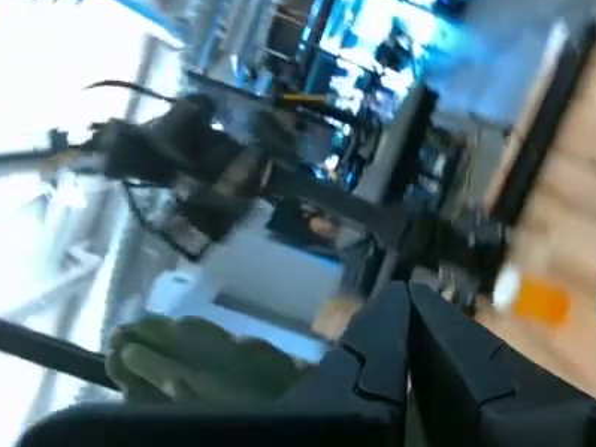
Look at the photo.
Prompt: So how far away from us is the spot at pixel (404,135) in this picture? [feet]
Response: ~4 feet

Prompt: Where along the depth axis is the spot at pixel (384,53), counting from the camera? [feet]
Response: ~14 feet

Prompt: How far off is the spot at pixel (24,302) from whoever took this picture? [feet]
Response: ~13 feet

